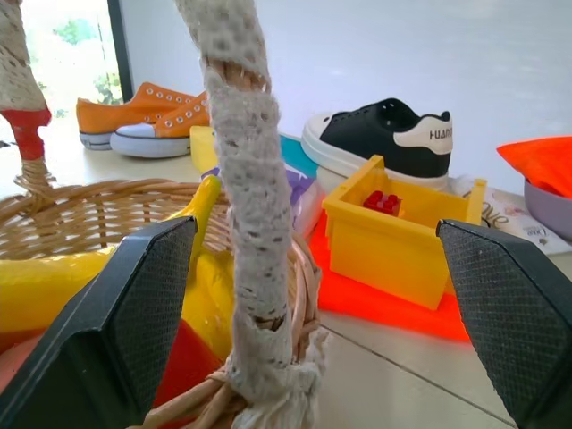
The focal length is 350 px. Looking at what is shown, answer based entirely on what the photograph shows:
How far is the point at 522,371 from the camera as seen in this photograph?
66mm

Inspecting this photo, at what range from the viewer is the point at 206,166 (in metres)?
0.51

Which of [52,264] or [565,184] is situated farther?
[565,184]

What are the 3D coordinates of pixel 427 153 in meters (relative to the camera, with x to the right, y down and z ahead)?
(0.174, -0.072, 0.418)

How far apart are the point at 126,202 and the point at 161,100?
42.6cm

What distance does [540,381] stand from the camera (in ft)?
0.20

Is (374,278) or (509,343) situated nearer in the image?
(509,343)

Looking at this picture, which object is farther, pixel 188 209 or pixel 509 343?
pixel 188 209

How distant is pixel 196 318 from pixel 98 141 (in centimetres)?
52.2

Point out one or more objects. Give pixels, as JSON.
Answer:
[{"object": "lace-wrapped handle", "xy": [250, 224]}]

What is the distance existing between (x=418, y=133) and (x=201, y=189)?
0.30 meters

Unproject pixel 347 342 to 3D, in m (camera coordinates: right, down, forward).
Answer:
(0.049, 0.096, 0.261)

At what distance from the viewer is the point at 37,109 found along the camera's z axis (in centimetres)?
20.1

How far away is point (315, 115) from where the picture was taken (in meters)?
0.53

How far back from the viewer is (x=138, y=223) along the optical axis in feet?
0.86

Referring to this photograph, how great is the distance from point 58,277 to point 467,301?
0.629 ft

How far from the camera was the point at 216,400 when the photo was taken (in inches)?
4.25

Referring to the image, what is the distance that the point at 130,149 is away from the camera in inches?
21.43
